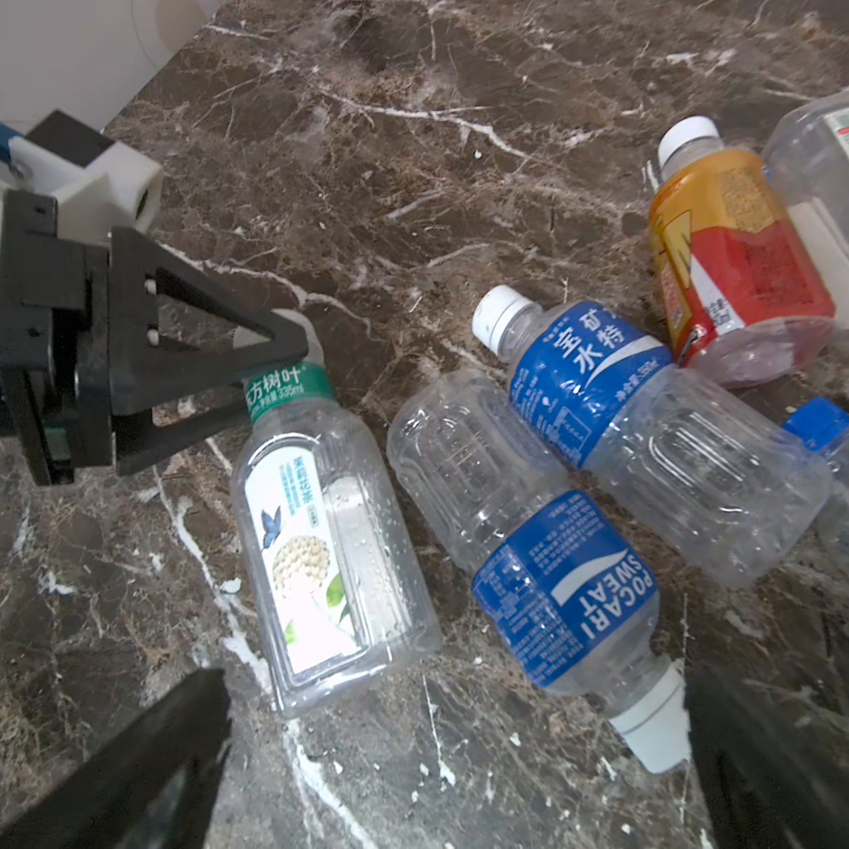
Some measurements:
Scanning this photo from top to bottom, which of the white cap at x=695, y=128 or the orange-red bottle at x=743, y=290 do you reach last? The orange-red bottle
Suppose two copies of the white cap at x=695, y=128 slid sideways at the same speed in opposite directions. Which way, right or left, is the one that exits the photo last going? Left
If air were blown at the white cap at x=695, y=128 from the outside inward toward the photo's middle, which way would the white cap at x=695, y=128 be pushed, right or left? Left
